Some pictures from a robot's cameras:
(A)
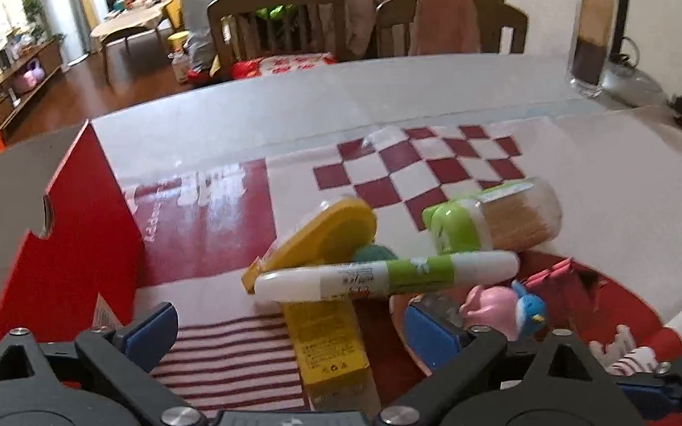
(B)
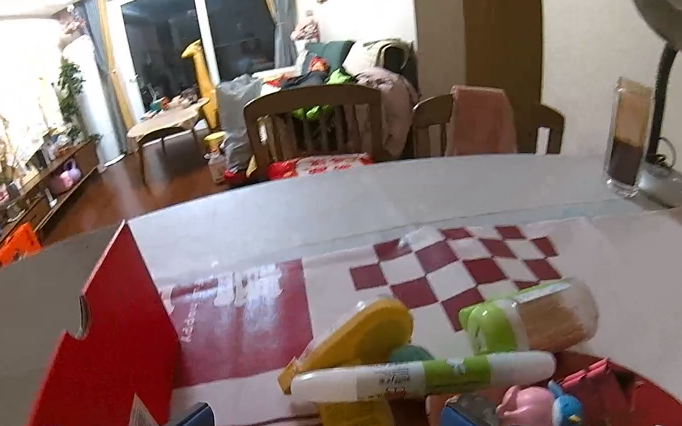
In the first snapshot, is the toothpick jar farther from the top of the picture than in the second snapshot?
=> no
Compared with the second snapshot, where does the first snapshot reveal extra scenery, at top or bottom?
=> bottom
